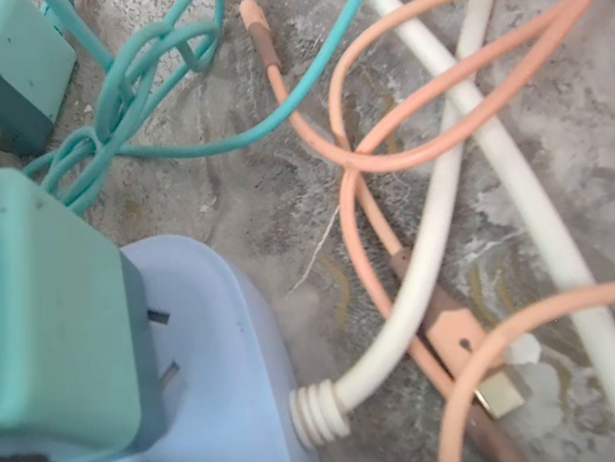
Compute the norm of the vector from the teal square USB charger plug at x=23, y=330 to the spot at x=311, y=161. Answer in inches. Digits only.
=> 3.9
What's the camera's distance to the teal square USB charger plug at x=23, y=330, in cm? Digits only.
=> 5.8
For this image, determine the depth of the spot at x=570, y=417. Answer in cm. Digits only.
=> 11.0
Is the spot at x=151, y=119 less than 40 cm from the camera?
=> Yep
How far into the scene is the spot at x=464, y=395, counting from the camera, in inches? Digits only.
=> 3.6
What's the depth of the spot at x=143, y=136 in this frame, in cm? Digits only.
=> 16.5
